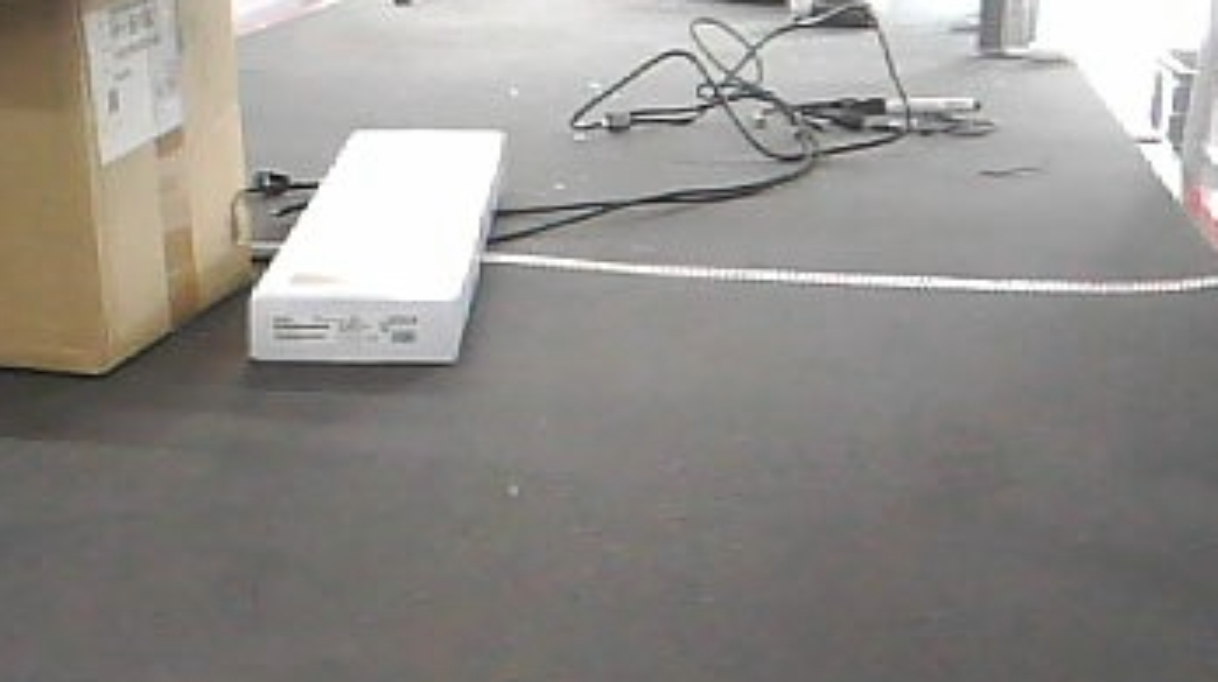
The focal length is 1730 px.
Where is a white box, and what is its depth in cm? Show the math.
Pixel: (369, 285)
Edge pixels: (281, 246), (481, 246)
Size in pixels = 481 - 281 = 200 px
Real size: about 14.3 cm
Distance = focal length * real size / size in pixels = 1730 * 14.3 / 200 = 123.7 cm
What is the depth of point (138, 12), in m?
1.102
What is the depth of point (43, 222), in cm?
108.1
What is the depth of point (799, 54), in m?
2.458
